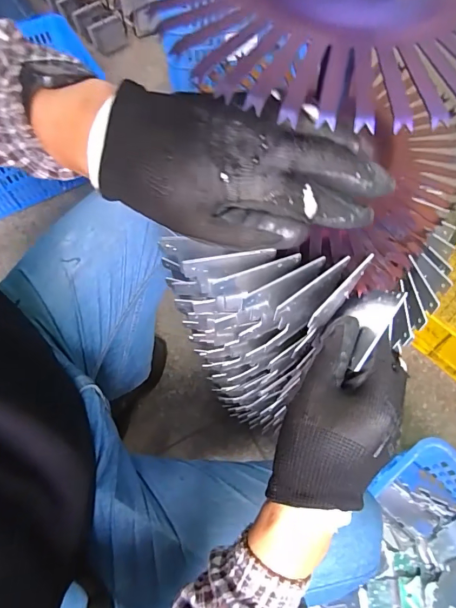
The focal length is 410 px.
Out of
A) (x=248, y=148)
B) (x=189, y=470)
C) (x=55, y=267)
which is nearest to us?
(x=248, y=148)

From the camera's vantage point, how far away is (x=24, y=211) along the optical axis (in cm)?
117.6

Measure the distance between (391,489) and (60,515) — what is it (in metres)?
0.512

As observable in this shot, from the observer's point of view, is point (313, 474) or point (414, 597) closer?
point (313, 474)

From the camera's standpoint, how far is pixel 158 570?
439 millimetres

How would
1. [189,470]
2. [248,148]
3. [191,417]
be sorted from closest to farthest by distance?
[248,148] → [189,470] → [191,417]

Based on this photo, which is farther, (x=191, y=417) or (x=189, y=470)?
(x=191, y=417)

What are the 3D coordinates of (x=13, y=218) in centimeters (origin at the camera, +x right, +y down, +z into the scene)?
(-56.7, -22.7, 116.4)

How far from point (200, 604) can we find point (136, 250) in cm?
47.7

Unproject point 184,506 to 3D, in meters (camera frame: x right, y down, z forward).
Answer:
(-0.049, 0.241, 0.488)

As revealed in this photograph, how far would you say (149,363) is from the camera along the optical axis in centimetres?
83.2

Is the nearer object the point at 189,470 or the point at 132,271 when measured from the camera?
the point at 189,470

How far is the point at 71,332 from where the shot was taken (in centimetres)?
61.4

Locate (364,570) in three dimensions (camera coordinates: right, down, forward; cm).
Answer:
(15.8, 30.7, 45.1)

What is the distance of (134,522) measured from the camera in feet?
1.514

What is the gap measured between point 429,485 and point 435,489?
0.012 m

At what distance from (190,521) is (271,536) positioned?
0.228 m

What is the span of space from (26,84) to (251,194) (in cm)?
15.2

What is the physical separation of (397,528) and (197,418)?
450 mm

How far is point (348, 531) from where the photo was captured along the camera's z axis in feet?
1.515

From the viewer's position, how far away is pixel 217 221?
0.879 feet

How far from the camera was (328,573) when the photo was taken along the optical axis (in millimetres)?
446

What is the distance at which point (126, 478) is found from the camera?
512mm
